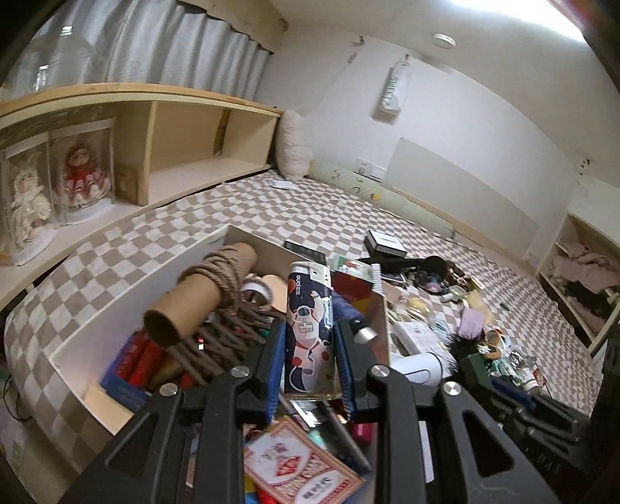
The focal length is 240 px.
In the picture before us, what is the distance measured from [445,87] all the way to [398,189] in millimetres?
711

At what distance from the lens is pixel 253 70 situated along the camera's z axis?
37.99 inches

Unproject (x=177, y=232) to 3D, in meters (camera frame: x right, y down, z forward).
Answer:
(-0.280, -0.072, 0.457)

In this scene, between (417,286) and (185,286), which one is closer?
(185,286)

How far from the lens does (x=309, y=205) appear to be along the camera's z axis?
0.88 metres

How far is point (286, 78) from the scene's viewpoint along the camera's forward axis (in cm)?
107.2

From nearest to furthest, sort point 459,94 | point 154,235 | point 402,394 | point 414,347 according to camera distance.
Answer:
point 402,394, point 414,347, point 154,235, point 459,94

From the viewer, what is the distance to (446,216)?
1227 mm

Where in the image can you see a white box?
(116, 306)

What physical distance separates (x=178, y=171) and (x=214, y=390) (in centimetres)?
85.6

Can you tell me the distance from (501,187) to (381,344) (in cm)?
146.0

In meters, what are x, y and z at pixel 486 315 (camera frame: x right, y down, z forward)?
(0.527, 0.144, 0.544)

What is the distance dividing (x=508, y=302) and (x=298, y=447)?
1.05 m

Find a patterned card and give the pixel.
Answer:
(295, 465)

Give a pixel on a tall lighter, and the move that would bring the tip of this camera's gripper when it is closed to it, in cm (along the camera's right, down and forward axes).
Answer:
(310, 330), offset (0.2, -0.3, -1.5)

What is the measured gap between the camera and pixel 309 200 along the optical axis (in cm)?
92.5

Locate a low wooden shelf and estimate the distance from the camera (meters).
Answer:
[186,128], 0.732 meters

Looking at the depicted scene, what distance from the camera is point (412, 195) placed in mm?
1244

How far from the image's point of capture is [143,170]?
0.40m

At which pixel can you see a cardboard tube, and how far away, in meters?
(201, 295), 0.199 meters

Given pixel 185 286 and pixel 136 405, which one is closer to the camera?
pixel 136 405

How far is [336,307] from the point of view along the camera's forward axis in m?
0.27
